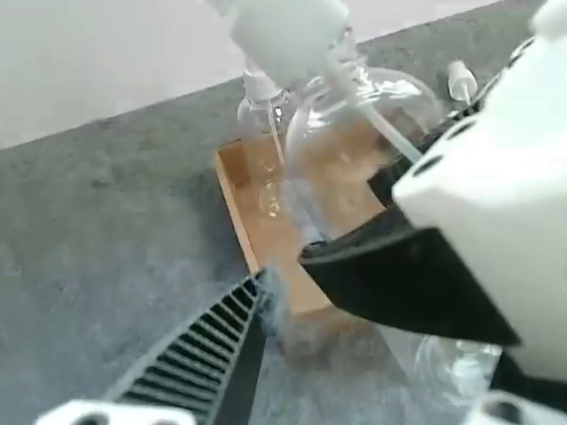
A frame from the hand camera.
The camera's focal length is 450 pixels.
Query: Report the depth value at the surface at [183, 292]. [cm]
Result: In this image, the depth of the surface at [183, 292] is roughly 30.0 centimetres.
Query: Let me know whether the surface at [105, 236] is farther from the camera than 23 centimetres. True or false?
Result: true
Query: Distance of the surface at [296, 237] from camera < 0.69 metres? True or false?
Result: true
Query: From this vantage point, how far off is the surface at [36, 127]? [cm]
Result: The surface at [36, 127] sits 43.5 centimetres from the camera.
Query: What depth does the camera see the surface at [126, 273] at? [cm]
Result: From the lens, the surface at [126, 273] is about 31.6 centimetres away.
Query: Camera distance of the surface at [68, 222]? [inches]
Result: Looking through the camera, the surface at [68, 222] is about 14.0 inches away.
